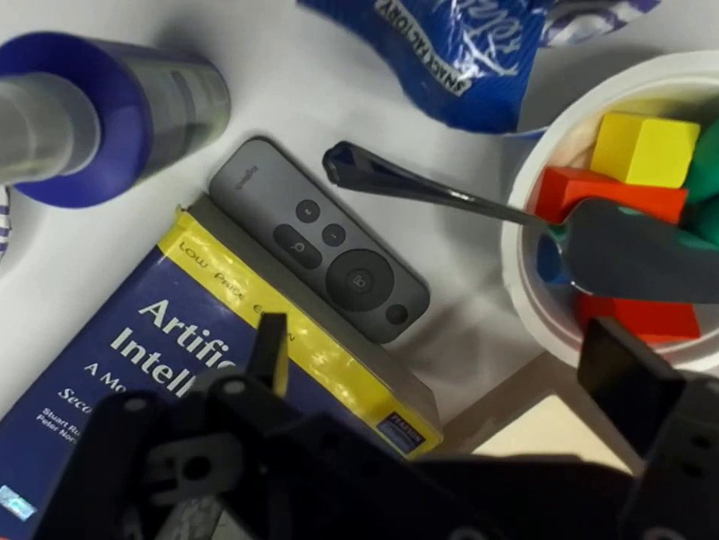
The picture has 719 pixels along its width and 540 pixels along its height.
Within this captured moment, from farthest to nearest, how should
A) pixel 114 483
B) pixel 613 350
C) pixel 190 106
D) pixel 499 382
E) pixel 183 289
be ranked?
pixel 499 382 > pixel 183 289 > pixel 190 106 > pixel 613 350 > pixel 114 483

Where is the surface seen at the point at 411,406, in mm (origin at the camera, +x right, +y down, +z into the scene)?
(28, 75, 301)

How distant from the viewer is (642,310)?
0.260 m

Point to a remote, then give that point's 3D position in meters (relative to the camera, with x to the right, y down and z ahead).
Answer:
(325, 247), at (-0.019, -0.012, 0.306)

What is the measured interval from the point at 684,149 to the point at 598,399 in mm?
168

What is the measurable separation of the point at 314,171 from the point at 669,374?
207 millimetres

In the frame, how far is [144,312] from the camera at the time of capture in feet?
0.900

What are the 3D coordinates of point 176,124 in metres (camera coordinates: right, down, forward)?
(-0.063, -0.050, 0.185)

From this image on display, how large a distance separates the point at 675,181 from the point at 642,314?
66mm

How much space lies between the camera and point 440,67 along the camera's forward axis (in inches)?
8.49

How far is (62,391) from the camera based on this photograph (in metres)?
0.289

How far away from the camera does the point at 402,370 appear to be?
33.2 cm

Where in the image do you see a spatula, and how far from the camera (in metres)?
[662,256], 0.268 metres

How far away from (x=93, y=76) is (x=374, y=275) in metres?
0.191

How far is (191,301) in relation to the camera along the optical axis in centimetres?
27.4

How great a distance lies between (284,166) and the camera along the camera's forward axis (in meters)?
0.290

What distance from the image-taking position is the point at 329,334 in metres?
0.286

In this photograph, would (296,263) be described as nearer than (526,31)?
No

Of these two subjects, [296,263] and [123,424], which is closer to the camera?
[123,424]
